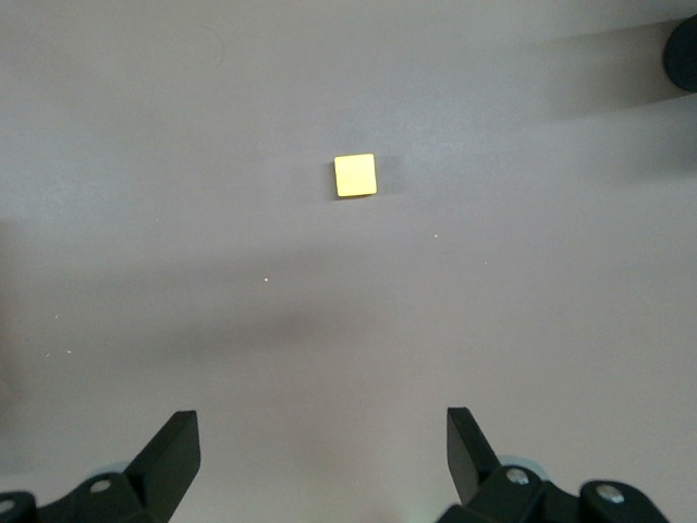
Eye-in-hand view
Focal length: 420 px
what sideways move puts the gripper in line with the yellow block at (356, 168)?
21 millimetres to the right
gripper pushed 550 millimetres where it points... still short of the yellow block at (356, 168)? Return a boolean.
False
From the hand camera, give the yellow block at (356, 168)'s vertical offset from the gripper centerline.
135 millimetres up
